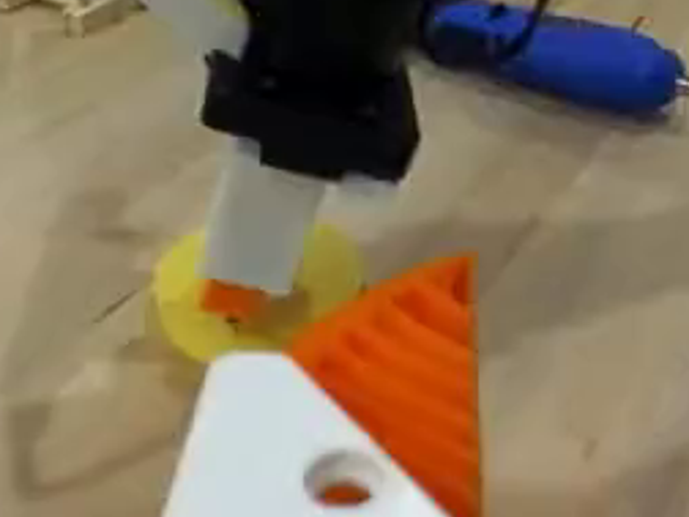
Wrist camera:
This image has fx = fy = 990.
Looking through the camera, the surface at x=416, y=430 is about 5.8 in away.
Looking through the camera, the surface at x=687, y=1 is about 27.3 in away.
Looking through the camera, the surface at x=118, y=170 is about 21.1 in away.
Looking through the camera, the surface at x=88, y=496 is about 14.4 in away.
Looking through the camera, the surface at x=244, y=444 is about 5.4 in away.
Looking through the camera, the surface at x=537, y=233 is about 18.8 in away.
